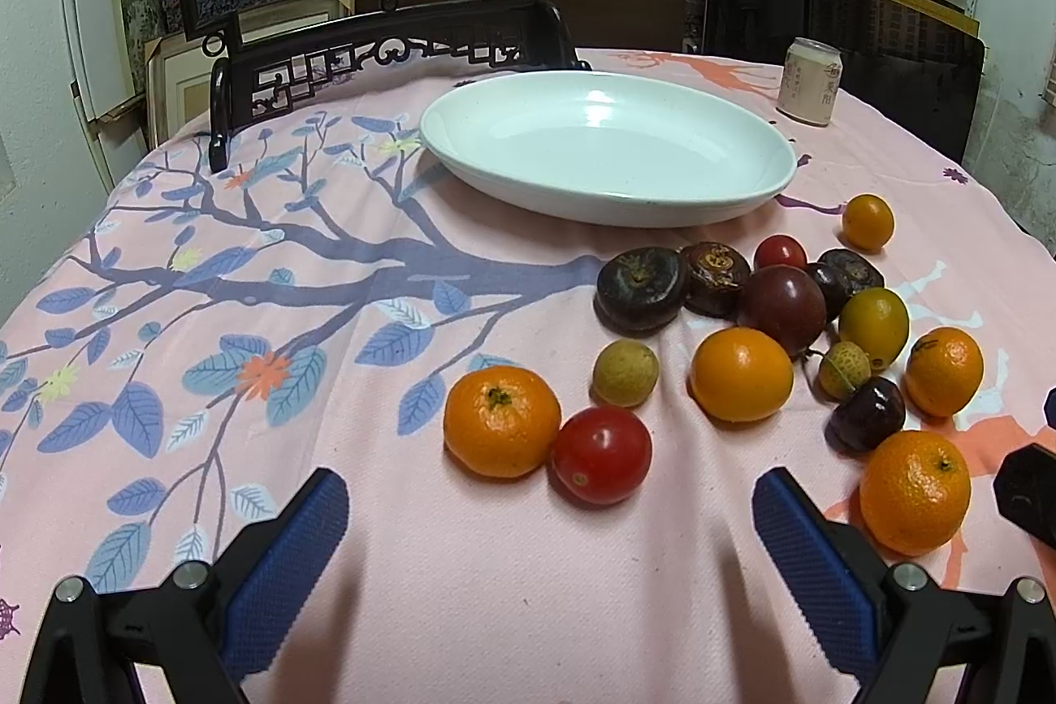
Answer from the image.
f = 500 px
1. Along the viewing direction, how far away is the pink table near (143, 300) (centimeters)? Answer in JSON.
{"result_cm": 22.6}
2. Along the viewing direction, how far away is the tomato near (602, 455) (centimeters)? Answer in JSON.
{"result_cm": 14.5}
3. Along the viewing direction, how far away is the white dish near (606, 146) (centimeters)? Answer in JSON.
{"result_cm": 35.1}
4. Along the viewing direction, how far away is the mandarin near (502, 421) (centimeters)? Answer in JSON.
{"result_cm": 15.0}
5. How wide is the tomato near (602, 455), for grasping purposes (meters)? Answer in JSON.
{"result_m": 0.030}
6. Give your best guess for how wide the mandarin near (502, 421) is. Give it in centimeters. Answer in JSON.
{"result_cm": 3.6}
